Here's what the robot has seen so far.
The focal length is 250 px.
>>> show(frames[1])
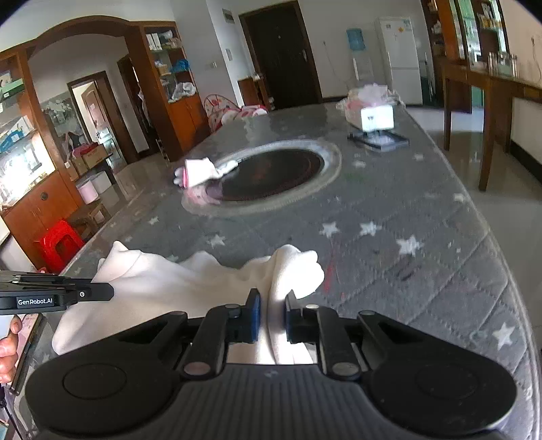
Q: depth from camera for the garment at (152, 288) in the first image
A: 0.22 m
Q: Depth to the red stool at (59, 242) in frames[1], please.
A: 1.37 m
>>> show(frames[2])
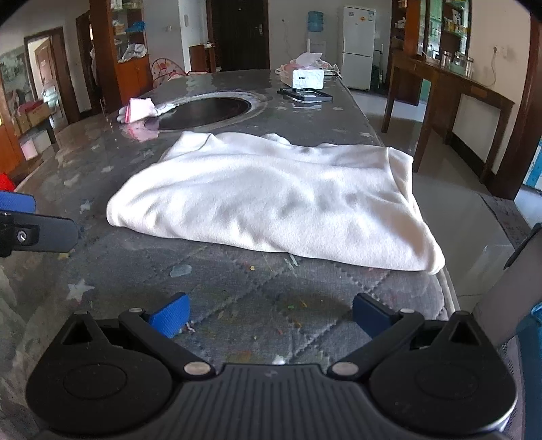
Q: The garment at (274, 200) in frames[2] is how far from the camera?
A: 0.20 m
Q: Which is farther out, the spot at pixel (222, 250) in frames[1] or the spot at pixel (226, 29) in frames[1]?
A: the spot at pixel (226, 29) in frames[1]
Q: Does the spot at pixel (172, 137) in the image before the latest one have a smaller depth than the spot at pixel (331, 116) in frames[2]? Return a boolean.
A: false
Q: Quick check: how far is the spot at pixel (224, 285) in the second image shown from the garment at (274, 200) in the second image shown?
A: 0.08 m
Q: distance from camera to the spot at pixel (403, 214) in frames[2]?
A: 0.18 m
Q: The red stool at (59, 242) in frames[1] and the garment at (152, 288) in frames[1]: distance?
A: 1.85 m
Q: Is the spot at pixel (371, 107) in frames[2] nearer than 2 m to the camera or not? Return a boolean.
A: false
